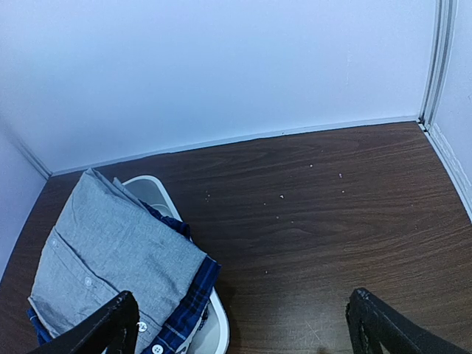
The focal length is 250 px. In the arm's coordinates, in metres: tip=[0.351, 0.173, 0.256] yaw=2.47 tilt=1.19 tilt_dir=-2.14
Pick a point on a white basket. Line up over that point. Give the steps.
White basket: at (210, 339)
Going straight down, the gripper lands at: (292, 346)
Gap right in the picture ≈ -0.110 m
Gap up in the picture ≈ 0.015 m
Picture right, in the arm's axes = (cos(yaw), sin(yaw)) = (cos(2.47), sin(2.47)) = (-0.783, 0.622)
Picture up, in the arm's axes = (-sin(yaw), cos(yaw)) = (-0.622, -0.783)
Move = gap right * picture right + gap up * picture up = -0.110 * (-0.783, 0.622) + 0.015 * (-0.622, -0.783) = (0.077, -0.080) m
New position = tip + move = (0.351, 0.173) + (0.077, -0.080) = (0.428, 0.093) m
Length of the move = sqrt(0.077^2 + (-0.080)^2) = 0.111 m
Lined up already (within 0.02 m)? 0.111 >= 0.02, so no
